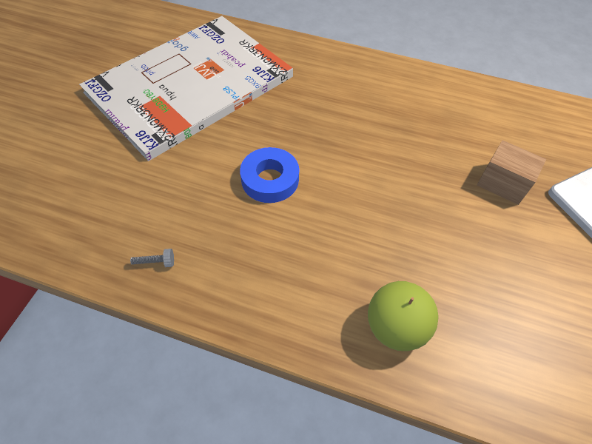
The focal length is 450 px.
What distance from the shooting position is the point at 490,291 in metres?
0.467

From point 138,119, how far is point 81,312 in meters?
0.861

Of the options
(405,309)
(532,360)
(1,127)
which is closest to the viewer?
(405,309)

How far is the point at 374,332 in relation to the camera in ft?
1.350

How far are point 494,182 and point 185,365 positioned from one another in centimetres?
92.6

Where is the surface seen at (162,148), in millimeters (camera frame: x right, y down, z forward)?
(-166, -91, 557)

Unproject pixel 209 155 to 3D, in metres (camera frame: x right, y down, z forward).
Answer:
(-0.109, -0.084, 0.562)

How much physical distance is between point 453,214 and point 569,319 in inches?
6.19

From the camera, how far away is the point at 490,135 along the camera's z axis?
590 mm

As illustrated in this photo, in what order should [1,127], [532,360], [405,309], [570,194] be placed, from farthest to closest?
[1,127] > [570,194] > [532,360] > [405,309]

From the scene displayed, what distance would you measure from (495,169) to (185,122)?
0.379m

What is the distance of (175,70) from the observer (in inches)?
24.63

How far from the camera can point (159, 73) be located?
62.2cm

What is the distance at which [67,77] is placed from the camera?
63.5 cm

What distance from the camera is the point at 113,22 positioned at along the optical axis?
0.707 metres

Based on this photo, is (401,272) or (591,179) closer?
(401,272)

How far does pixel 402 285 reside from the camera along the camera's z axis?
410mm

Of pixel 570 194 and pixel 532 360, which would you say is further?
pixel 570 194

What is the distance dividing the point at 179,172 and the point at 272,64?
21.7 centimetres

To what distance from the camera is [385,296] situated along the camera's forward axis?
15.92 inches

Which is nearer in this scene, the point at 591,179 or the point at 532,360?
the point at 532,360

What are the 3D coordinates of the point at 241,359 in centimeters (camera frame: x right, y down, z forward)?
(-5.3, 13.4, 43.6)

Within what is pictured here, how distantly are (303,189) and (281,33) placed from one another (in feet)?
1.005
